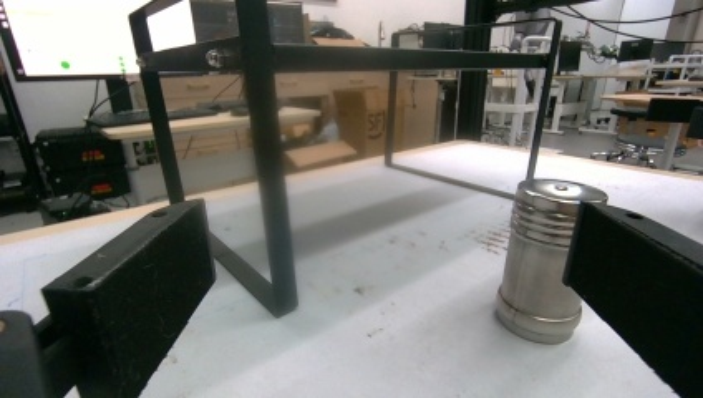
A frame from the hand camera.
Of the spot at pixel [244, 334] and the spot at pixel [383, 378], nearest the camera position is the spot at pixel [383, 378].
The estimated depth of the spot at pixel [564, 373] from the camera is 169 mm.
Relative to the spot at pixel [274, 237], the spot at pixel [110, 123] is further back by 999 mm.
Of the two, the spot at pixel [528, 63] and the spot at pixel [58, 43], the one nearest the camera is the spot at pixel [528, 63].
